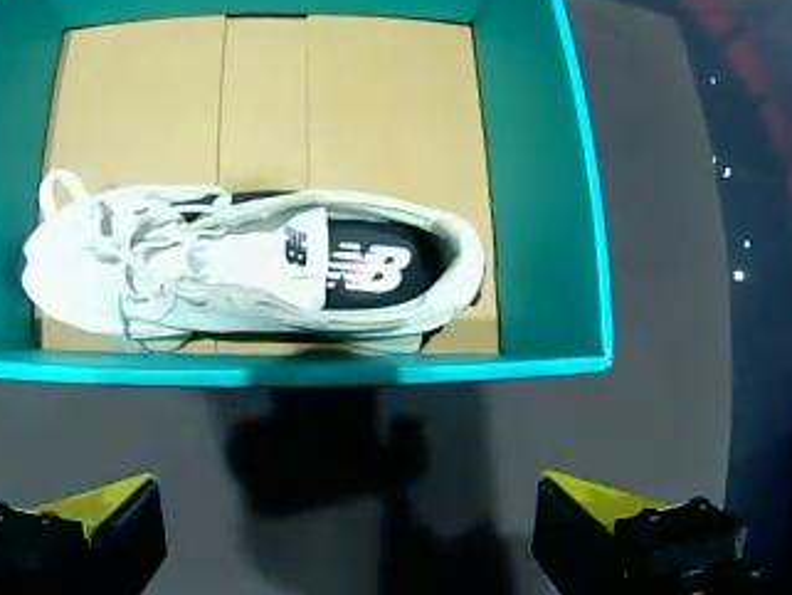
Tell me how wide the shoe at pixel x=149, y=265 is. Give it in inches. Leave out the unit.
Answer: 3.0
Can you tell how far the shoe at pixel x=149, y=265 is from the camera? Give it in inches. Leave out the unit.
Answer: 10.6
